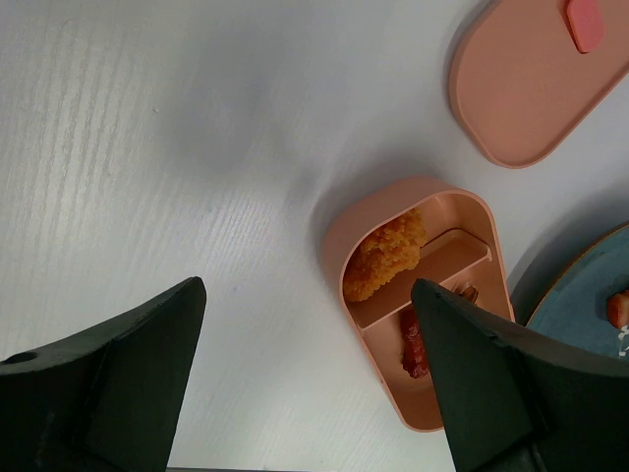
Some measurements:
If I wanted my jaws lined up with the smooth plastic lunch box near [393, 192], how far would I slide sideways in cm?
4.6 cm to the right
What forward advance puts the fingertips level with the smooth plastic lunch box near [393, 192] in cm?
~8.4 cm
